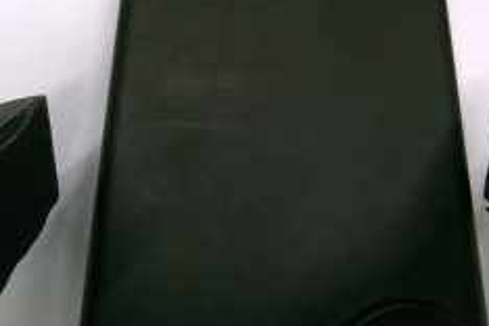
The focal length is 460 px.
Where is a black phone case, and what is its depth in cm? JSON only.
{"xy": [283, 241], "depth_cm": 9.1}
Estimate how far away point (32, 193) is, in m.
0.078
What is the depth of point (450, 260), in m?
0.090
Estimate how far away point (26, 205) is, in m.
0.076
